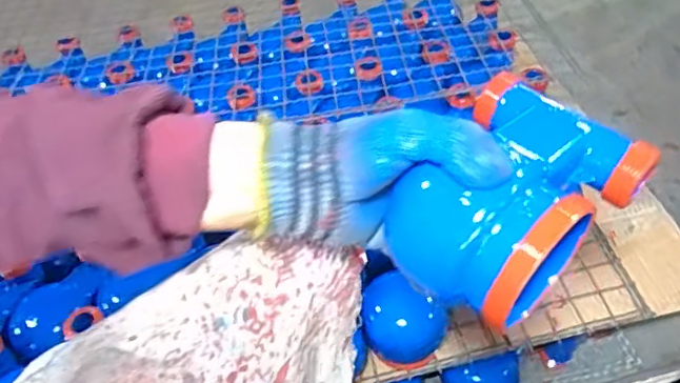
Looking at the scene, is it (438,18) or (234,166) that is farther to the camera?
(438,18)

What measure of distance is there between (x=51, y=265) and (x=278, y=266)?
470 millimetres

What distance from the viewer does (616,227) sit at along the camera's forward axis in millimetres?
802

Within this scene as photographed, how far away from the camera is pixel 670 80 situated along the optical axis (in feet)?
3.82

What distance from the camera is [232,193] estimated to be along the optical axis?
0.32 metres

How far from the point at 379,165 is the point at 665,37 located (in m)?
1.20

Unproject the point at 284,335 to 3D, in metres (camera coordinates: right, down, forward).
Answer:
(-0.035, 0.091, 0.379)

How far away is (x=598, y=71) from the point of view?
1.18 m

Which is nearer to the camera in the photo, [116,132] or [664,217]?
[116,132]

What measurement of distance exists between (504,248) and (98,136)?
0.21 meters

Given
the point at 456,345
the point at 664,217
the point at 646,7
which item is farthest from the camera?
the point at 646,7

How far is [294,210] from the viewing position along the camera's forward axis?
32.9 cm

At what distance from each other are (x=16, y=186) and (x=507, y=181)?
244 mm

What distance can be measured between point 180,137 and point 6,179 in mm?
87

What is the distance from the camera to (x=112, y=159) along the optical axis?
303 mm

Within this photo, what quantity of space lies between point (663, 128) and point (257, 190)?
100.5 cm

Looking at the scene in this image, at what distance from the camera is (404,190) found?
0.33 m

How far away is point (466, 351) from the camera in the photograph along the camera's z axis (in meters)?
0.69

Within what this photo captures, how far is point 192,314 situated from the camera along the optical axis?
0.37m

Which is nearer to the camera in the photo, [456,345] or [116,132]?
[116,132]

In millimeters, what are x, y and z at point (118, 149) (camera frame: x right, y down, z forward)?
(-113, -21, 306)

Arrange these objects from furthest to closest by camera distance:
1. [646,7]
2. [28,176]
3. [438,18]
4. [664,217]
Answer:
[646,7], [438,18], [664,217], [28,176]

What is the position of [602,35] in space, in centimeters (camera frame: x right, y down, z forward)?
(54.6, -32.5, 124.8)
